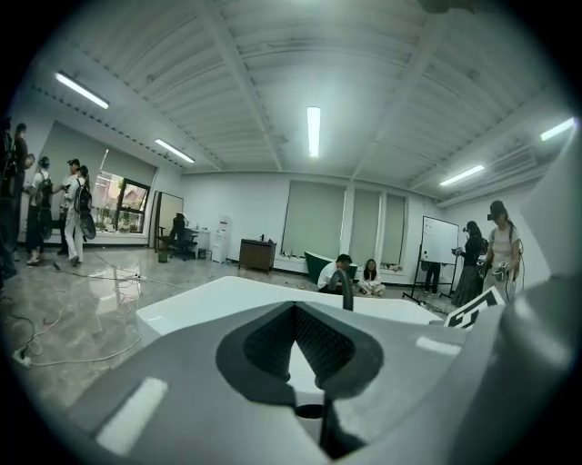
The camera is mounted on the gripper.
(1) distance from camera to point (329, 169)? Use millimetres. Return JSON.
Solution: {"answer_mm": 3827}
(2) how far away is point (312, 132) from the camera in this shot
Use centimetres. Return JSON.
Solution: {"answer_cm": 204.5}
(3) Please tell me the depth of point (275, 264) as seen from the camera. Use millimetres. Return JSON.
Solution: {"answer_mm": 4104}
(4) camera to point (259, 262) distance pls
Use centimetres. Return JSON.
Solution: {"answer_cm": 367.3}
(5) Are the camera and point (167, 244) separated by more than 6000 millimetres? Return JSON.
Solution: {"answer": false}
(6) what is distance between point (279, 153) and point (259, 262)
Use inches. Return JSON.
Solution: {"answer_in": 118.4}
